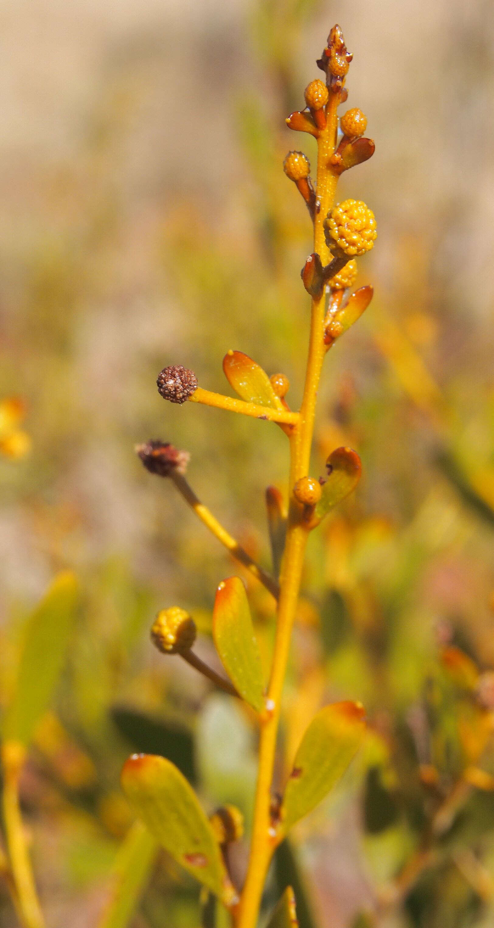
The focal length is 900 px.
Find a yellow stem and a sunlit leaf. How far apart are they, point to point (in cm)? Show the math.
Yellow stem: pixel (224, 535), depth ~ 8.3 cm
Sunlit leaf: pixel (175, 817), depth ~ 8.5 cm
Offset in the image plane ~ 2.7 cm
Depth offset = 8.5 - 8.3 = 0.2 cm
Straight-line distance = sqrt(offset in the image plane**2 + depth offset**2) = sqrt(2.7**2 + 0.2**2) = 2.7 cm
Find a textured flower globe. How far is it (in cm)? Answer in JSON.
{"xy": [351, 227], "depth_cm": 7.1}
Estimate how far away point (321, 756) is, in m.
0.084
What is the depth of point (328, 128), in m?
0.076
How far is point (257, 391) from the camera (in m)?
0.079
